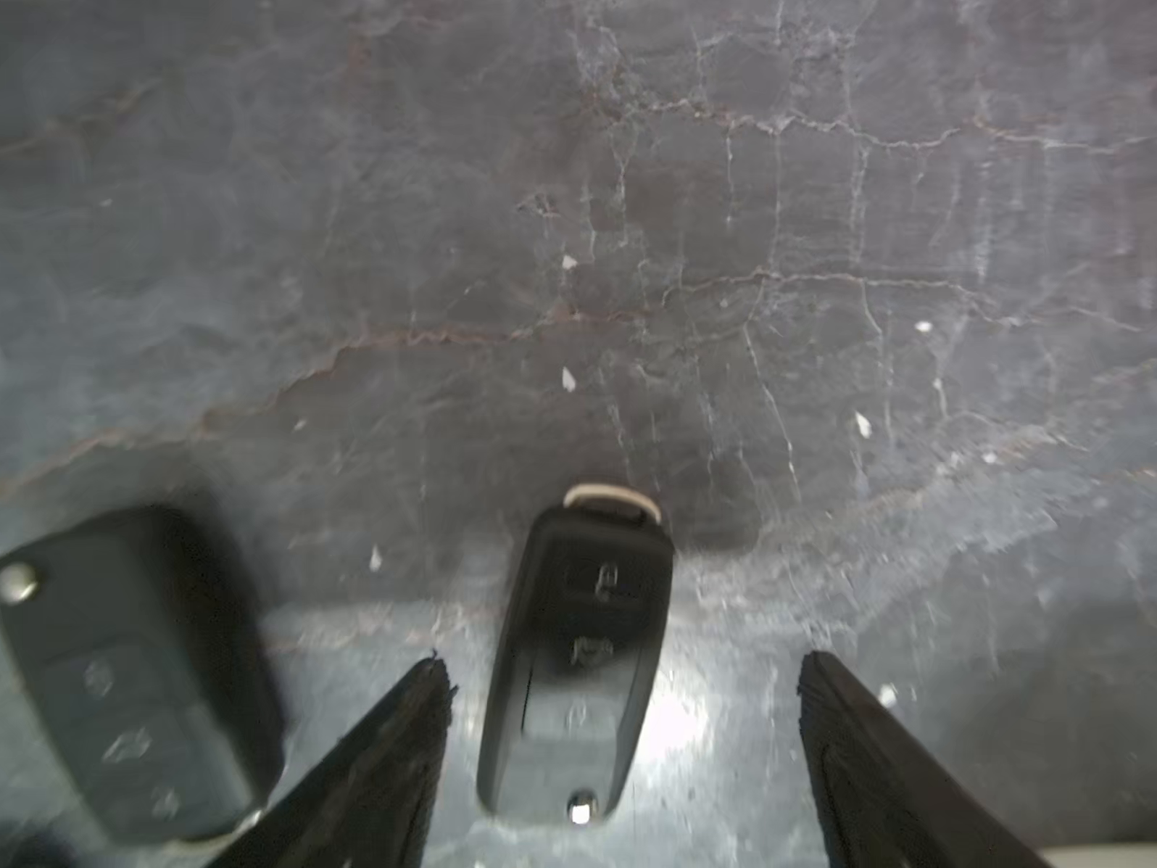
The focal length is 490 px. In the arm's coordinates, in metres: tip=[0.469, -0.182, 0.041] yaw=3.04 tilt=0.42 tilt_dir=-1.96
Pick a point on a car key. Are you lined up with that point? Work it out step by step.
Car key: pixel (578, 660)
Spot straight below the gripper: (621, 670)
Gap right in the picture ≈ -0.009 m
Gap up in the picture ≈ 0.003 m
Picture right, in the arm's axes = (cos(yaw), sin(yaw)) = (cos(3.04), sin(3.04)) = (-0.995, 0.101)
Picture up, in the arm's axes = (-sin(yaw), cos(yaw)) = (-0.101, -0.995)
Move = gap right × picture right + gap up × picture up = -0.009 × (-0.995, 0.101) + 0.003 × (-0.101, -0.995) = (0.009, -0.004) m
Target = tip + move = (0.469, -0.182) + (0.009, -0.004) = (0.478, -0.186) m
Distance to move = √(0.009² + (-0.004)²) = 0.010 m
Lined up (within 0.02 m)? 0.010 < 0.02, so yes
